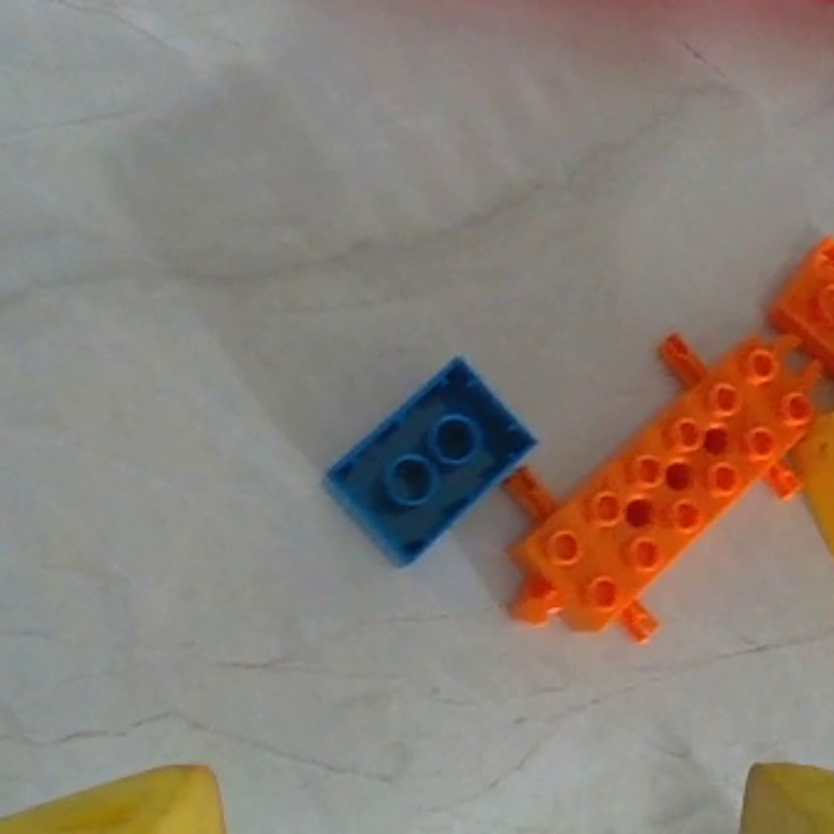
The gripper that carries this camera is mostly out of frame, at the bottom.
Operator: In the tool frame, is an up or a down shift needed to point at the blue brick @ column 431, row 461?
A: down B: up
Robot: A
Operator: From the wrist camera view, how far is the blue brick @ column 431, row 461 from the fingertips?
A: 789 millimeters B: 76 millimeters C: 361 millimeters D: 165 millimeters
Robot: D
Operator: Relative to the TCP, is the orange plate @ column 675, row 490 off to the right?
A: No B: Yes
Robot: B
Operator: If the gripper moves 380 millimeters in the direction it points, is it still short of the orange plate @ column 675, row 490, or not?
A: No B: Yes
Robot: A
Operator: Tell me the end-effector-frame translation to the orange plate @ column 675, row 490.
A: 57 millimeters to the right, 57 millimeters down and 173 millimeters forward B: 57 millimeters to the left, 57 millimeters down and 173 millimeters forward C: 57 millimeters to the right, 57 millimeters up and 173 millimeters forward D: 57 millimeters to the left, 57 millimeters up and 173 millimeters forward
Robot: A
